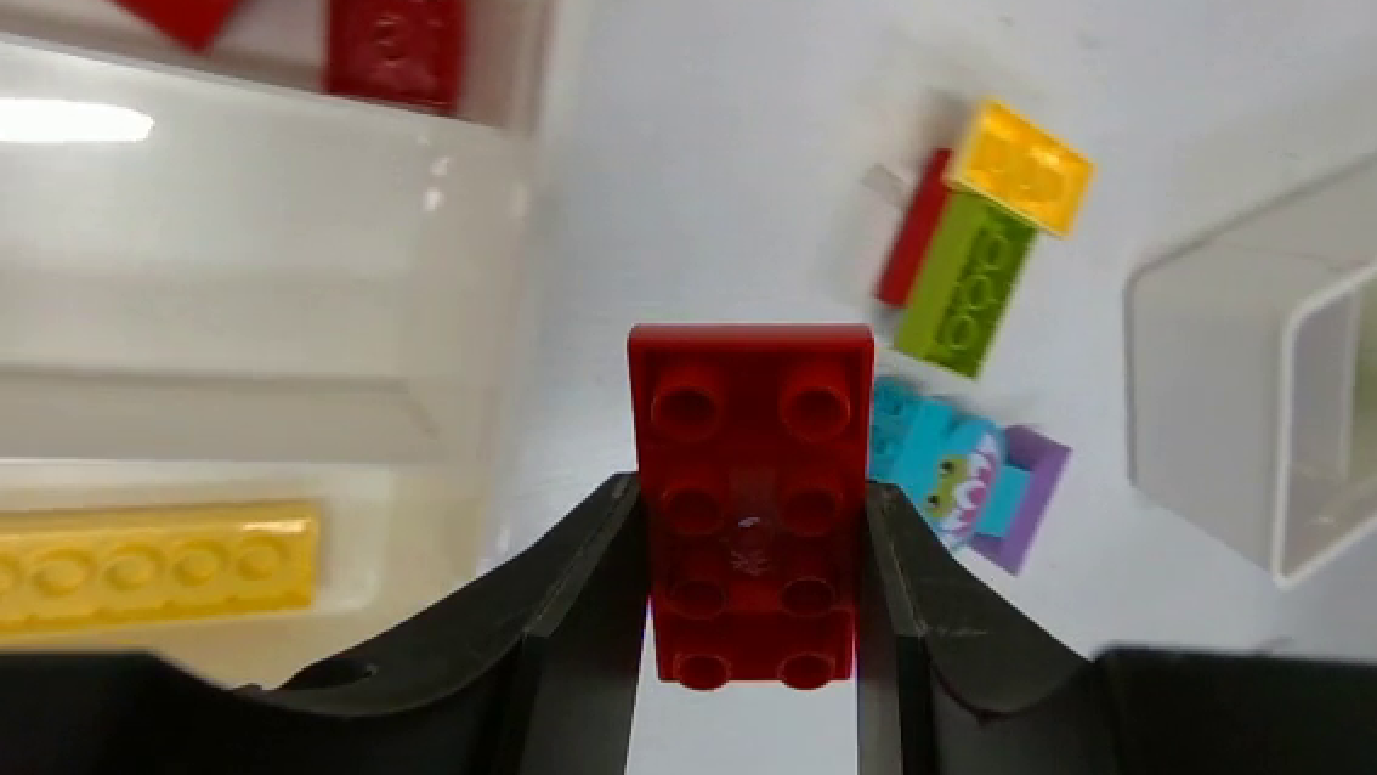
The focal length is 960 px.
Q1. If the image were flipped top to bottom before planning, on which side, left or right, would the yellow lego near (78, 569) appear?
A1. left

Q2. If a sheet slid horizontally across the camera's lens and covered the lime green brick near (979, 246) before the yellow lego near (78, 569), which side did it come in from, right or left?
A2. right

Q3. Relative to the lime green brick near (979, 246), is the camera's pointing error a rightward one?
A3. no

